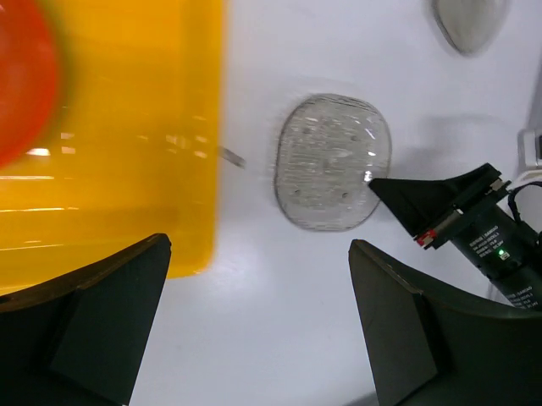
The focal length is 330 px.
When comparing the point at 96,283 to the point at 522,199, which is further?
the point at 522,199

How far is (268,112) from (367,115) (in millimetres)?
135

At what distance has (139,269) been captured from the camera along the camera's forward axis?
119mm

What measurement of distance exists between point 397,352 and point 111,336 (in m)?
0.083

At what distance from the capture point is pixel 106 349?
9.6 cm

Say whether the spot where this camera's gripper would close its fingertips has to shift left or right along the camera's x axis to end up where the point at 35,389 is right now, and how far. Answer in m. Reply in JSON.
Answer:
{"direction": "left", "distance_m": 0.045}

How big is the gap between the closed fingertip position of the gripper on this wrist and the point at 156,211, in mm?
181

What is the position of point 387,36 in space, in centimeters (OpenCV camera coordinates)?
(13.5, -19.7, 38.2)

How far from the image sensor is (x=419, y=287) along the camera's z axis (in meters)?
0.087

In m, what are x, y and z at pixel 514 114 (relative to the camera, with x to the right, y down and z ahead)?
(0.405, -0.152, 0.547)

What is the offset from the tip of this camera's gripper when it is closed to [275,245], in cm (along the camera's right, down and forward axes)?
(1.1, 2.8, 22.7)

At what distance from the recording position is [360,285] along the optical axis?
130 mm

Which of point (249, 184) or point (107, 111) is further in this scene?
point (249, 184)

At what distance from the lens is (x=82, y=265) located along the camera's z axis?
24.7 cm

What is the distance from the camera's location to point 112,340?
0.327 feet

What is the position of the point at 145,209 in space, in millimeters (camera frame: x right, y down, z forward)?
(-112, 3, 296)

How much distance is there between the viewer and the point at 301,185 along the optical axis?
1.226 feet

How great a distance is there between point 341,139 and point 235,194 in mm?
142

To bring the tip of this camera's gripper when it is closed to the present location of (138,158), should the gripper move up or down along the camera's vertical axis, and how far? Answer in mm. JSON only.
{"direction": "up", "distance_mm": 57}

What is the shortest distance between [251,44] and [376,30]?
0.523 feet

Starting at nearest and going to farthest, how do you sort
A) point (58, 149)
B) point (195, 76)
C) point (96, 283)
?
point (96, 283) → point (58, 149) → point (195, 76)

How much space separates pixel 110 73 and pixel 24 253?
15.5 cm

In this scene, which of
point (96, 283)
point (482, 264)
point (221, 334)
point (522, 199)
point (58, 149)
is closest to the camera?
point (96, 283)

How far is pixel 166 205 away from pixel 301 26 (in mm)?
220

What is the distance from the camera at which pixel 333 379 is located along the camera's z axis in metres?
0.484

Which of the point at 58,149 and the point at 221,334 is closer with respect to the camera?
the point at 58,149

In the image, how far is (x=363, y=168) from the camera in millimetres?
412
